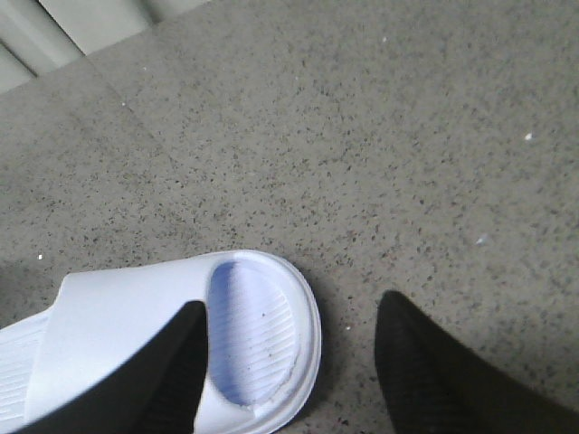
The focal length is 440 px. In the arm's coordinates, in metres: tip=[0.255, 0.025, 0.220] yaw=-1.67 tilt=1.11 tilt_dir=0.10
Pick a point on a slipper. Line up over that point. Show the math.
Slipper: at (123, 325)
Going straight down, the gripper lands at: (386, 423)
Offset right in the image ≈ -0.103 m
Offset up in the image ≈ 0.042 m
Image right, in the arm's axes = (cos(yaw), sin(yaw)) = (cos(-1.67), sin(-1.67)) = (-0.099, -0.995)
Image up, in the arm's axes = (-sin(yaw), cos(yaw)) = (0.995, -0.099)
Move = offset right × image right + offset up × image up = -0.103 × (-0.099, -0.995) + 0.042 × (0.995, -0.099) = (0.052, 0.098) m
Target = tip + move = (0.255, 0.025) + (0.052, 0.098) = (0.307, 0.123) m
Length of the move = √(0.052² + 0.098²) = 0.111 m
Lined up already (within 0.02 m)? 0.111 ≥ 0.02, so no
